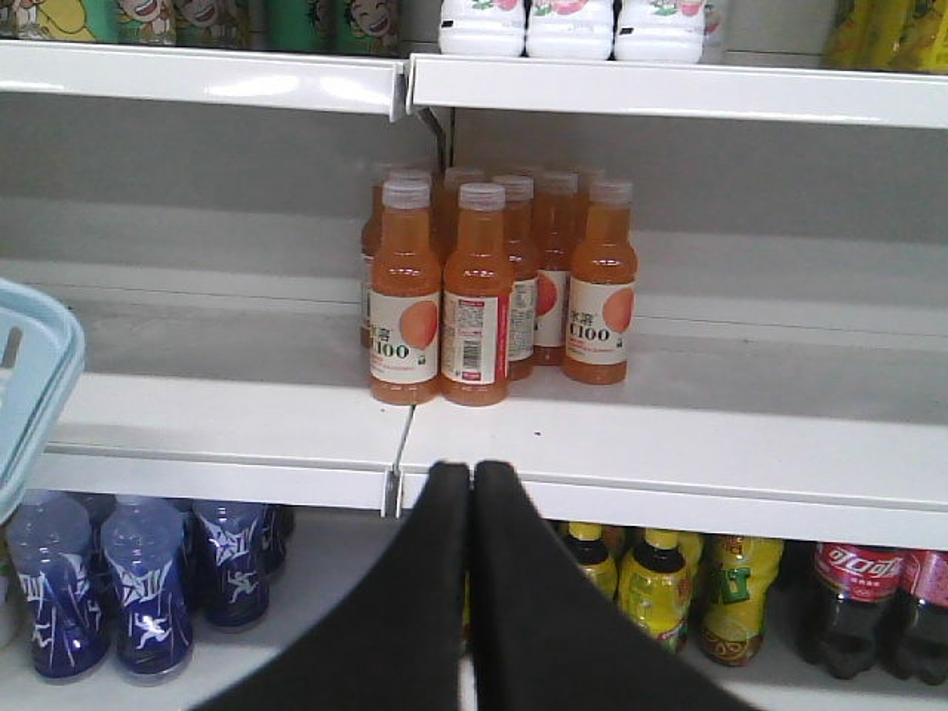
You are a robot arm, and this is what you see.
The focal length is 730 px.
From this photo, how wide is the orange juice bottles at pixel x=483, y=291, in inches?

about 2.3 in

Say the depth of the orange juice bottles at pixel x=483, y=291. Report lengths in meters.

about 0.632 m

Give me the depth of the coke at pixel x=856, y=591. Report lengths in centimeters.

about 72.7 cm

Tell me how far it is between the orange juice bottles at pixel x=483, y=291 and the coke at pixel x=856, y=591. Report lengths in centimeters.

about 48.0 cm

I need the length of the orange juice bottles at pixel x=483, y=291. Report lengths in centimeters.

about 19.8 cm

